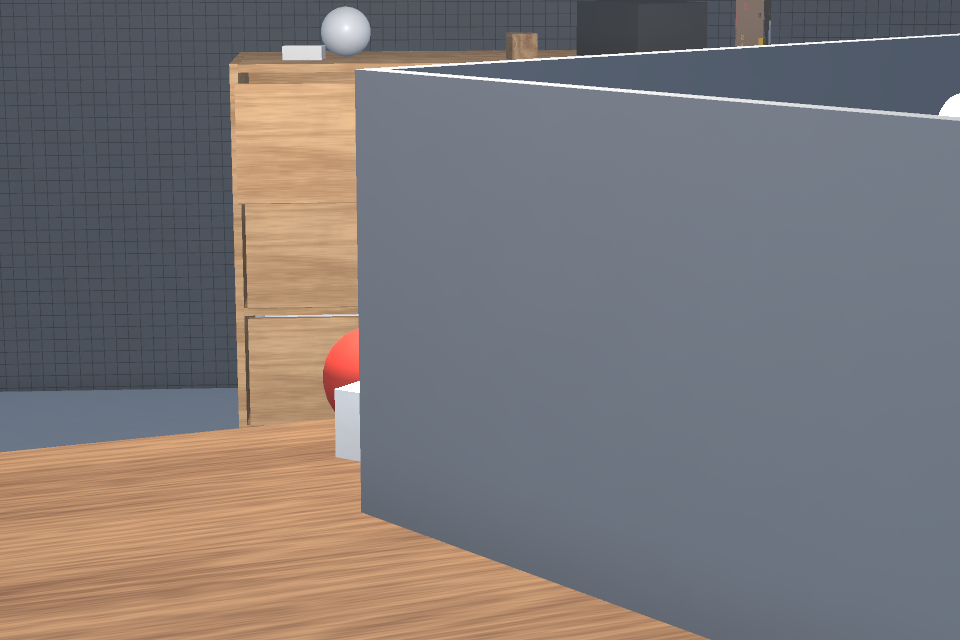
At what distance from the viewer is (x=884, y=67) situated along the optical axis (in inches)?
46.13

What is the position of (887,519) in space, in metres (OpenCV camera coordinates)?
(0.150, 0.074, 0.717)

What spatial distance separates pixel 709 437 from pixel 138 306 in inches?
136.79

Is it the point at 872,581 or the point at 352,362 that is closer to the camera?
the point at 872,581

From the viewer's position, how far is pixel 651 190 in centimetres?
78.7

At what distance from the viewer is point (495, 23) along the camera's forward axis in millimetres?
4086

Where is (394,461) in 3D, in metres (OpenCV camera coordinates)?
(-0.042, 0.069, 0.943)

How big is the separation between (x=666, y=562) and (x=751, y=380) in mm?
96

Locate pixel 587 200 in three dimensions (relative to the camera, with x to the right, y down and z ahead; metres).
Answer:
(0.045, -0.050, 0.816)

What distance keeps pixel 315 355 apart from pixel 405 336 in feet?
5.361

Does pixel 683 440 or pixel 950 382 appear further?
pixel 683 440

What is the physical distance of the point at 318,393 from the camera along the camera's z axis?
2.557 meters

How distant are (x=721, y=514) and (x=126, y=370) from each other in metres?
3.507

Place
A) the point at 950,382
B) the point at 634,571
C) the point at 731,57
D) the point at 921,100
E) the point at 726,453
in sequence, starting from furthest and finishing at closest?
1. the point at 921,100
2. the point at 731,57
3. the point at 634,571
4. the point at 726,453
5. the point at 950,382

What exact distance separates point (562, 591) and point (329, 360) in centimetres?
30.7

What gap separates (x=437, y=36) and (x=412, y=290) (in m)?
3.222

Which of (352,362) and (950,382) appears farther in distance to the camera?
(352,362)

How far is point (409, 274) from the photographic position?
0.915 metres

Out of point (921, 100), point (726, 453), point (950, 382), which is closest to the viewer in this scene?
point (950, 382)

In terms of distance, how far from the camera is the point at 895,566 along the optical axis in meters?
0.717

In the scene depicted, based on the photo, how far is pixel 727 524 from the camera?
2.556 ft

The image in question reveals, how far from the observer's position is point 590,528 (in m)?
0.842

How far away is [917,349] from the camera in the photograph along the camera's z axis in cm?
69.6
